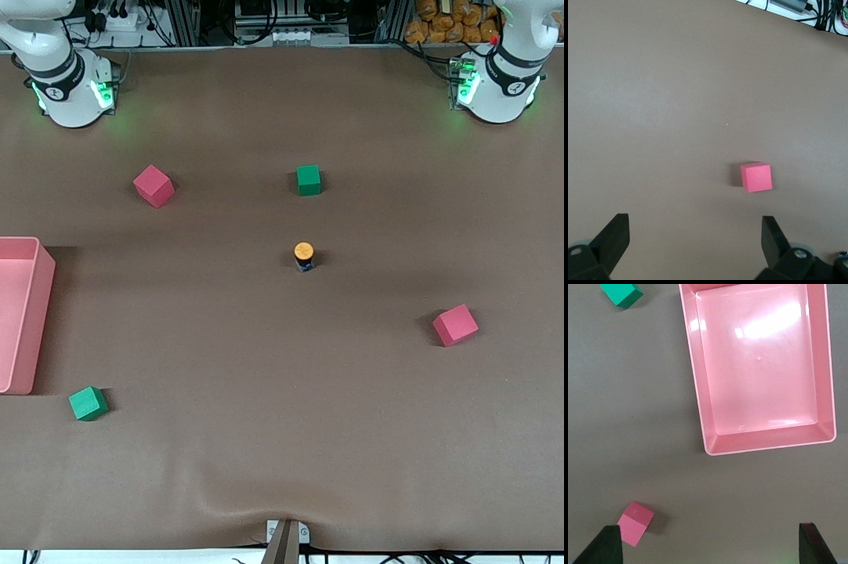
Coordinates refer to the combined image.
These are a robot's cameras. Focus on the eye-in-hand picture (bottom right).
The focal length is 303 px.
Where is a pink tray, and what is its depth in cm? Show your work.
Location: (828, 353)
Endpoints: (692, 367), (830, 346)
Span in the image = sqrt((830 - 692)**2 + (367 - 346)**2) = 140 px
Real span ~ 24.5 cm
Distance from the camera = focal length * real span / span in the image = 303 * 24.5 / 140 = 53.0 cm
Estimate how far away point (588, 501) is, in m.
0.711
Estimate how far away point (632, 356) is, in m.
0.631
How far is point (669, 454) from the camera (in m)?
0.674
